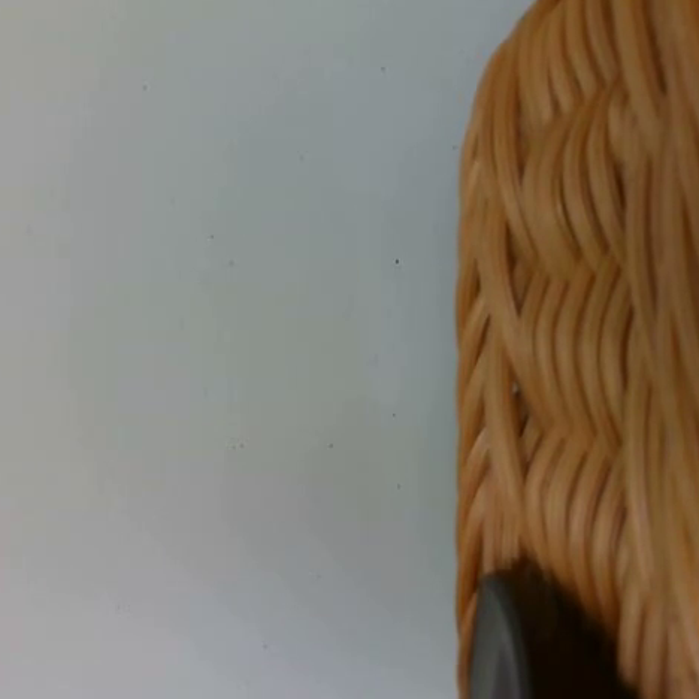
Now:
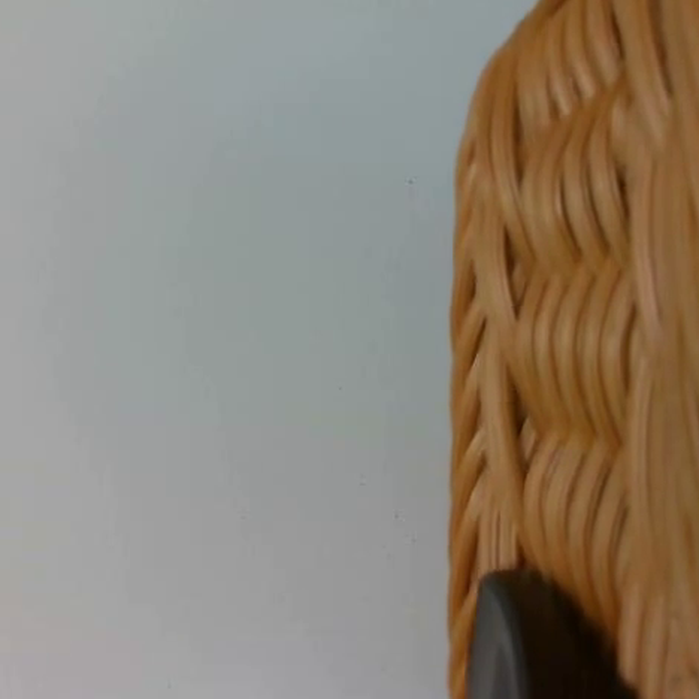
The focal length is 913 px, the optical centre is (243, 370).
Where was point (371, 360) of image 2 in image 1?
[181, 56]
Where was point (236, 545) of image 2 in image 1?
[30, 269]
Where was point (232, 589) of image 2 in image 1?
[28, 317]
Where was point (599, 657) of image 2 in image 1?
on the gripper
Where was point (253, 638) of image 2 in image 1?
[56, 368]
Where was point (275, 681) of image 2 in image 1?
[83, 412]
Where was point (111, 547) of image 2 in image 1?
out of view
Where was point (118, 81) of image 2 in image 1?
out of view
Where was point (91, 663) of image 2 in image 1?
out of view
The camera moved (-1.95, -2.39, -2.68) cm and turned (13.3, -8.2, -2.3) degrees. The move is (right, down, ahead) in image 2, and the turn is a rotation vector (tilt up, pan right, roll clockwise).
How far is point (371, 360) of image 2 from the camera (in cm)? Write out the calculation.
In image 1: (181, 56)
Lens distortion: small
With the camera's turn undone = (181, 56) rotated by (-13.3, 8.2, 2.3) degrees = (320, 280)
Disparity in y = 280 - 360 = -80 px
Pixels from centre = 280 - 370 = -90 px
Depth = (focal length × move down - pixels from centre × move ahead) / disparity = (913 × (-2.39) - (-90) × (-2.68)) / (-80) = (-2182.07 - 241.2) / (-80) = -2423.27 / (-80) = 30.3 cm
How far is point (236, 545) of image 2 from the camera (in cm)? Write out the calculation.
In image 1: (30, 269)
Lens distortion: small
With the camera's turn undone = (30, 269) rotated by (-13.3, 8.2, 2.3) degrees = (165, 476)
Disparity in x = 165 - 236 = -71 px
Pixels from centre = 165 - 243 = -78 px
Depth = (focal length × move right - pixels from centre × move ahead) / disparity = (913 × (-1.95) - (-78) × (-2.68)) / (-71) = (-1780.35 - 209.04) / (-71) = -1989.39 / (-71) = 28.0 cm
